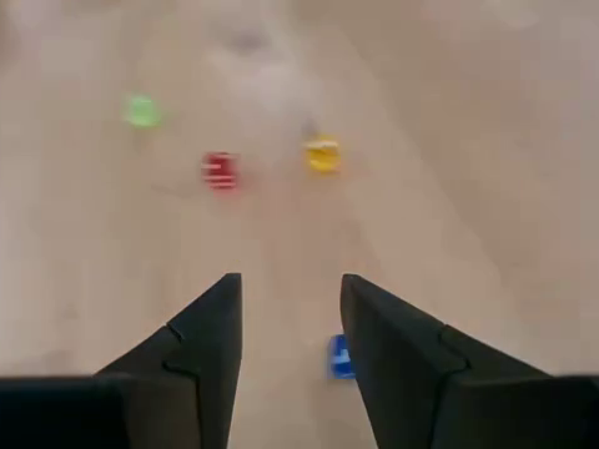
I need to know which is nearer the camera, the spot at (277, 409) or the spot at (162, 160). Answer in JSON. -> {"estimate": "spot at (277, 409)"}
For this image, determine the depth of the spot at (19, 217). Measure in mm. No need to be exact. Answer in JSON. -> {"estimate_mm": 204}
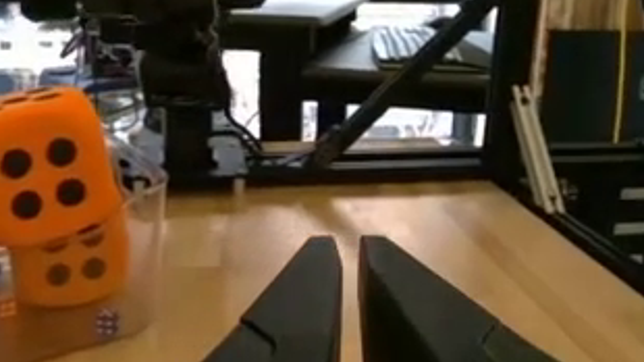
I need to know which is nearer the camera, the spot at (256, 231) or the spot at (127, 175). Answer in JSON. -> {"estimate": "spot at (127, 175)"}
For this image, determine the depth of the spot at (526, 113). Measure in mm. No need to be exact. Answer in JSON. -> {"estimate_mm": 759}
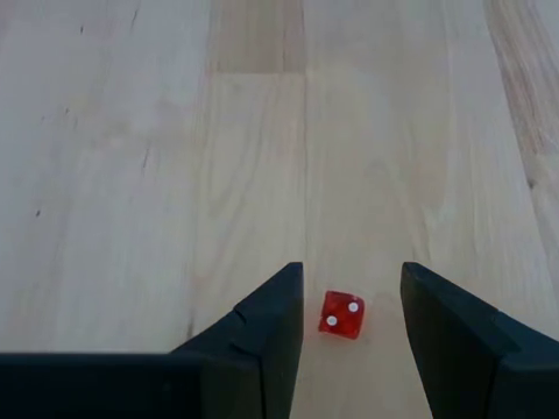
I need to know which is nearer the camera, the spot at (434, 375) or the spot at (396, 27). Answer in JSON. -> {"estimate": "spot at (434, 375)"}
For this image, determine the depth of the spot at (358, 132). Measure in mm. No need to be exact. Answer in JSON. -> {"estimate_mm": 181}
